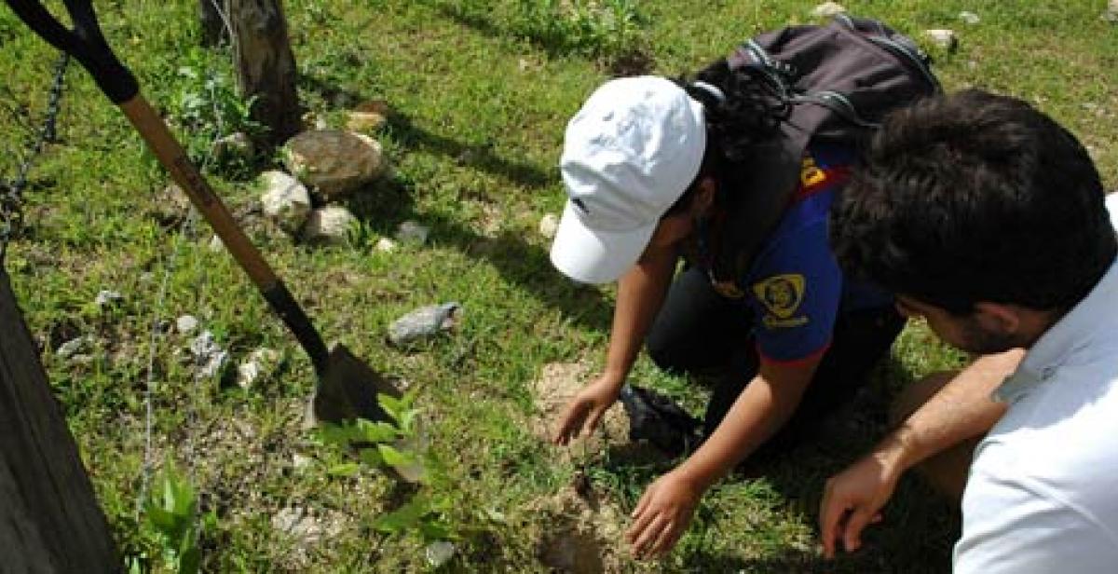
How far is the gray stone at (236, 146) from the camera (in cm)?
333.6
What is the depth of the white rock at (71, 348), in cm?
273.8
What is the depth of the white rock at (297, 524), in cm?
242.4
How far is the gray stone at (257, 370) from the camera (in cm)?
275.2
